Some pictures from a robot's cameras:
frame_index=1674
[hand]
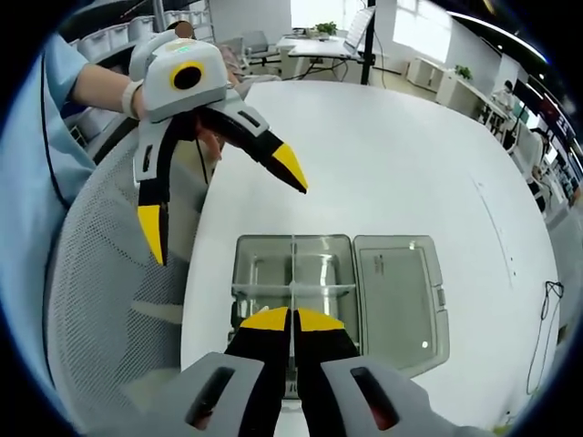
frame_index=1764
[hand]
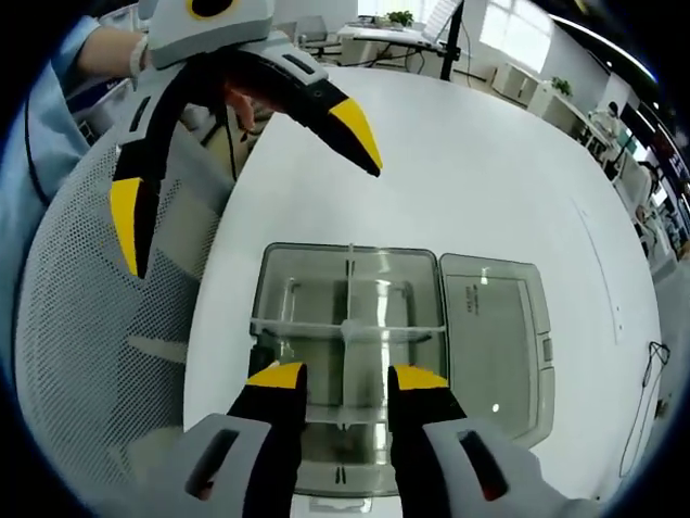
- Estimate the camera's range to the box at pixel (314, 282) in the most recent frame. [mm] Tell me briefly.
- Depth: 185 millimetres.
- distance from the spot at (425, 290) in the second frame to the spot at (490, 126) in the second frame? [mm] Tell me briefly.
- The distance is about 431 millimetres.
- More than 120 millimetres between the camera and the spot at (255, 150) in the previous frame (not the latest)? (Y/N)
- Y
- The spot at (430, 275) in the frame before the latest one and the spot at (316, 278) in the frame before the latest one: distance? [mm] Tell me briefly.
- Estimated: 140 millimetres.
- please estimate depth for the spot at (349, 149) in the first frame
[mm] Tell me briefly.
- It's 330 millimetres away.
